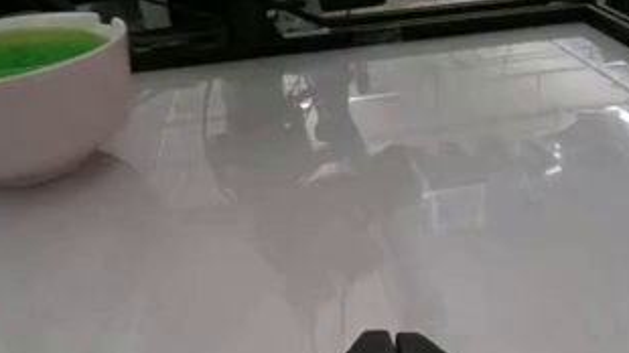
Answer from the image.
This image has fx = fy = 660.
Query: Distance of pixel [542, 11] from the lens? [m]
Result: about 0.686 m
Query: How far does pixel [546, 193] lie from the point of view of this shot? [m]
Result: about 0.394 m
Query: I need to know which of pixel [546, 199] and pixel [13, 197] is farther from the camera.
Result: pixel [13, 197]
Query: Which is the far one, pixel [92, 108] or pixel [376, 29]?
Result: pixel [376, 29]
Query: Determine whether pixel [496, 82] is positioned at a distance of less than 1 m from the camera. Return a boolean.
Result: true
